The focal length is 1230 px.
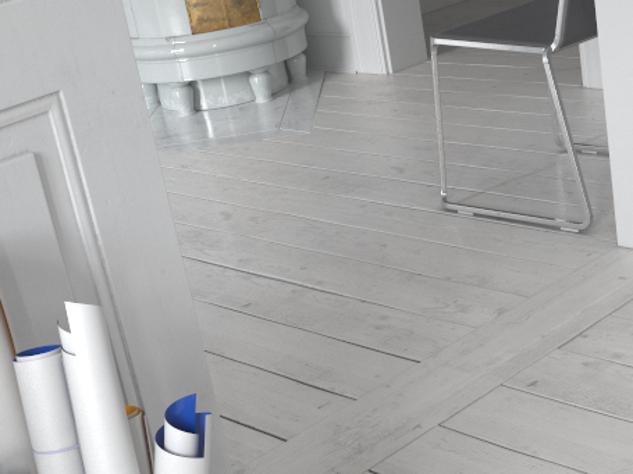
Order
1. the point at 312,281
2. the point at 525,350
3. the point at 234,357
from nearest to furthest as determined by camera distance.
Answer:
the point at 525,350
the point at 234,357
the point at 312,281

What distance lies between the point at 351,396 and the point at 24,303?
969 millimetres

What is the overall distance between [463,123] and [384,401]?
1985 mm

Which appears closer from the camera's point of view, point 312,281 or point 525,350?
point 525,350

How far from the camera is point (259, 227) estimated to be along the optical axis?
342cm

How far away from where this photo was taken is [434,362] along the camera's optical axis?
2408mm

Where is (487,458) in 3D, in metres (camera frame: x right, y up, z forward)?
(0.28, -0.37, 2.03)

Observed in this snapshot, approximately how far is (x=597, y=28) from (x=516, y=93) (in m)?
1.71

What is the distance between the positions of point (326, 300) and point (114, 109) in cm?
132

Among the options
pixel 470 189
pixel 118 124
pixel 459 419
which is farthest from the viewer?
pixel 470 189

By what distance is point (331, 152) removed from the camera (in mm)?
4041

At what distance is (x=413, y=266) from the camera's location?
293 cm

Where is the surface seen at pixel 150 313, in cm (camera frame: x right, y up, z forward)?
(-21, -10, 164)

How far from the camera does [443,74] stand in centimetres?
486

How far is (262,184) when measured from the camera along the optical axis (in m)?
3.83

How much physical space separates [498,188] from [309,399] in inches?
48.0

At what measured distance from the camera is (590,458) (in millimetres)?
1967

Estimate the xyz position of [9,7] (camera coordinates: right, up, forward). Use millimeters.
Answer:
(-344, 258, 1446)

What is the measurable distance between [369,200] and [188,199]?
62 cm

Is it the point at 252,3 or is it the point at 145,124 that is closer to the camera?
the point at 145,124

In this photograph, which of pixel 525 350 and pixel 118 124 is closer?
pixel 118 124

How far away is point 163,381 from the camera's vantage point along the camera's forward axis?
167 centimetres

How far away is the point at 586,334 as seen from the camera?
7.90ft
